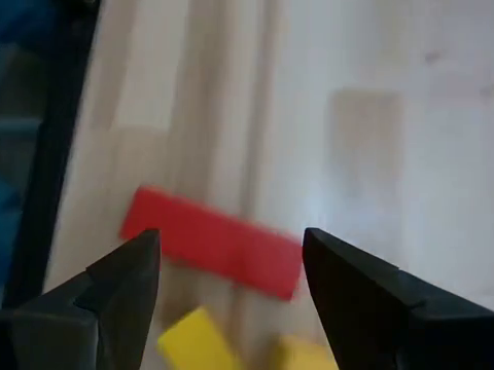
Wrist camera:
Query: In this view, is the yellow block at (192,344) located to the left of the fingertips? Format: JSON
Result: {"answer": true}
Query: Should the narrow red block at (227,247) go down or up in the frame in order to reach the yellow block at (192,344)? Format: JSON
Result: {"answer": "down"}
